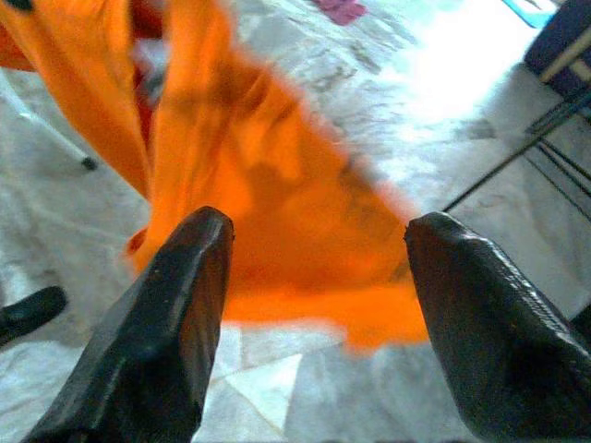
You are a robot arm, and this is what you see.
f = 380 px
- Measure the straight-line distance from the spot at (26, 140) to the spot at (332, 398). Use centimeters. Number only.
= 99.9
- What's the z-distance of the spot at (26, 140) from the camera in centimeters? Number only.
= 95.9
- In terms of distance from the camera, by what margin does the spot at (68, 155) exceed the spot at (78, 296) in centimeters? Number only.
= 13.4
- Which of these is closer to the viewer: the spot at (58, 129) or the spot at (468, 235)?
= spot at (468, 235)
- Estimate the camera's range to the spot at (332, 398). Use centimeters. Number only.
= 87.7
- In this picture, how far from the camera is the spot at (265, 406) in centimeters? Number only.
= 82.8
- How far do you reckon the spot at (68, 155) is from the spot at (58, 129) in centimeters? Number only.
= 8.9
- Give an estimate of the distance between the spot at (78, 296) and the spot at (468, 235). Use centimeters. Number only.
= 93.4
